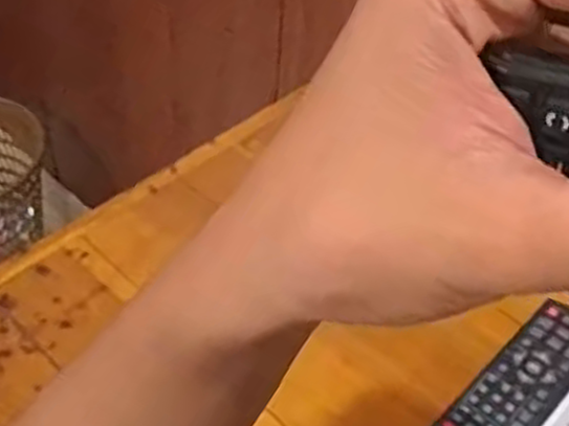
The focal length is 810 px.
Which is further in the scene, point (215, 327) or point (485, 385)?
point (485, 385)

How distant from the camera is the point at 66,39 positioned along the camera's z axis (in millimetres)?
1528

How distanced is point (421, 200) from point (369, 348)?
0.362 metres

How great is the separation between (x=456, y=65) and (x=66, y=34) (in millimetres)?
1462

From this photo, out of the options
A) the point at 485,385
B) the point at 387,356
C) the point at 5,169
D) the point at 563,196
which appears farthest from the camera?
the point at 5,169

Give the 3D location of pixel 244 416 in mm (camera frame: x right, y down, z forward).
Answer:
(-13, 67, 267)

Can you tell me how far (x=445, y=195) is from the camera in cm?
16.3

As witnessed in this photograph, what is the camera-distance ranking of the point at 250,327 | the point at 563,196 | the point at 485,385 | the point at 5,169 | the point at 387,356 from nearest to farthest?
the point at 563,196 < the point at 250,327 < the point at 485,385 < the point at 387,356 < the point at 5,169

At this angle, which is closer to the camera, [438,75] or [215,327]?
[438,75]

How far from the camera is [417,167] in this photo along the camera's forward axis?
16.5 centimetres

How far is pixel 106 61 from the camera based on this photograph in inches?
62.89

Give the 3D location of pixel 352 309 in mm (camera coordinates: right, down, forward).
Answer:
(15, 22, 181)

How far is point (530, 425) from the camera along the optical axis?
17.56 inches

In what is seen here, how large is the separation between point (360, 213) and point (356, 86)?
2.7cm

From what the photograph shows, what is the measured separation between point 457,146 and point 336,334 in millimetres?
360

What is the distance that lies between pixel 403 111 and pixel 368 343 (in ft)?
1.197

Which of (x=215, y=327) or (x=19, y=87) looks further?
(x=19, y=87)

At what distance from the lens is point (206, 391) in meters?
0.238

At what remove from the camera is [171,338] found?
0.739 feet

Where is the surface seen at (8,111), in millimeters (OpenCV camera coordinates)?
(-515, -190, 1502)

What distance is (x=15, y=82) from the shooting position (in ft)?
4.991

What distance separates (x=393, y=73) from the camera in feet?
0.551

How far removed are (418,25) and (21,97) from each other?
1.470 meters
